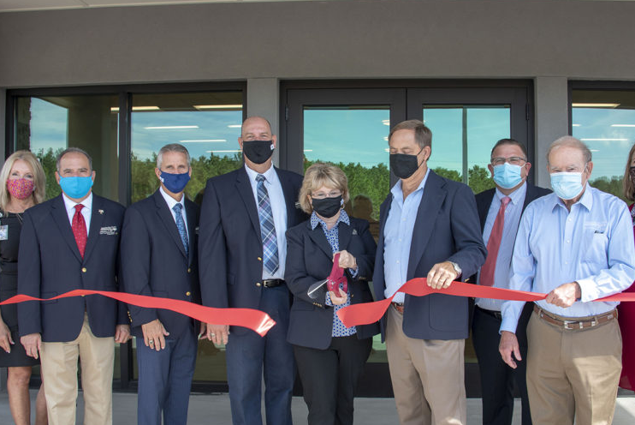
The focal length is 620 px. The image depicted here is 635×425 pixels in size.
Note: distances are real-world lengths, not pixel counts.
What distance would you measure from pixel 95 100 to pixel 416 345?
4.26 m

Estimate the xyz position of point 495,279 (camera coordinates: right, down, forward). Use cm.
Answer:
(102, 38, 351)

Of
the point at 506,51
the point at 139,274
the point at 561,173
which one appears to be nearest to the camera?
the point at 561,173

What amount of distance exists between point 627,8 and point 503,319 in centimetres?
350

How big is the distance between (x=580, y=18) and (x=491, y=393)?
11.0 ft

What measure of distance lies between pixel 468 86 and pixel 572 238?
2.81 meters

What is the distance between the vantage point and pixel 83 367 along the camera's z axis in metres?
3.67

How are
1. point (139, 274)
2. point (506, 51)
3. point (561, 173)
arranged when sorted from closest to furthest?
point (561, 173) → point (139, 274) → point (506, 51)

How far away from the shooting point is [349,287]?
10.9 feet

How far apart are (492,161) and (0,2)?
4.47m

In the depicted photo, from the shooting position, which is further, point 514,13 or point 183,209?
point 514,13

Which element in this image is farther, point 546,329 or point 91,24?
point 91,24

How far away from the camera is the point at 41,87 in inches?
235

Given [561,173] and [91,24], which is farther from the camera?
[91,24]

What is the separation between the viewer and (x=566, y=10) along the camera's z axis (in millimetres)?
5204

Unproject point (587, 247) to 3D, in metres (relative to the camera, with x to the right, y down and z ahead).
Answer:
(1.26, 0.16, 2.84)

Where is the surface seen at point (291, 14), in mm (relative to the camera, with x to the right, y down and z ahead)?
(-219, -1702, 5443)

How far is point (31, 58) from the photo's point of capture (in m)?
5.82

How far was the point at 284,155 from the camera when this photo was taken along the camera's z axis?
5504 millimetres

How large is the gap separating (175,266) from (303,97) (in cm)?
240

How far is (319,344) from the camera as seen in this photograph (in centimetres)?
323

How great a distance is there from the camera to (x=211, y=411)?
200 inches

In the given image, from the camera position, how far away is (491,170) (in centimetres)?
374
